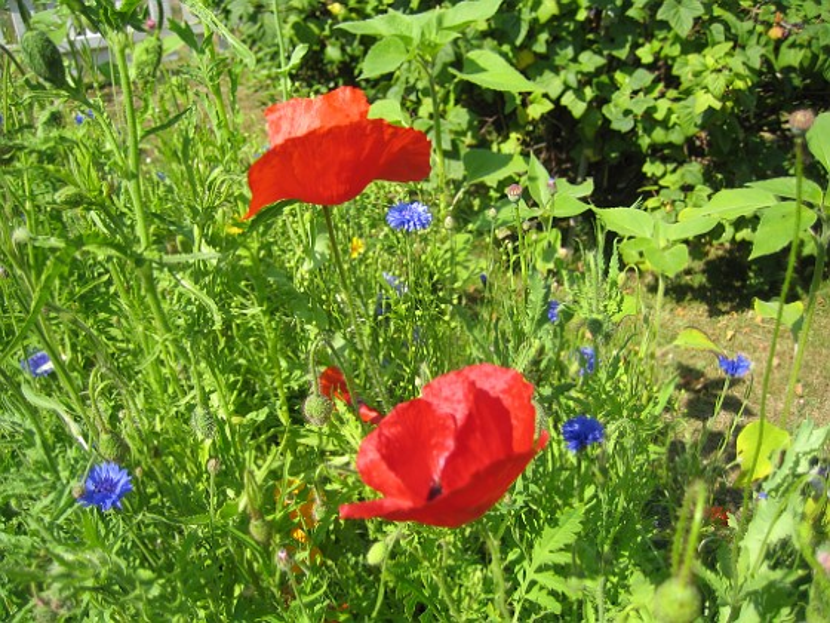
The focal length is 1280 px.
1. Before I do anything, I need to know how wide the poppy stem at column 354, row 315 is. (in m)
Approximately 0.003 m.
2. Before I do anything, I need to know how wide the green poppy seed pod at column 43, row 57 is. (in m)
Approximately 0.014 m.
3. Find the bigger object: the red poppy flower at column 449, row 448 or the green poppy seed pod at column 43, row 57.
The red poppy flower.
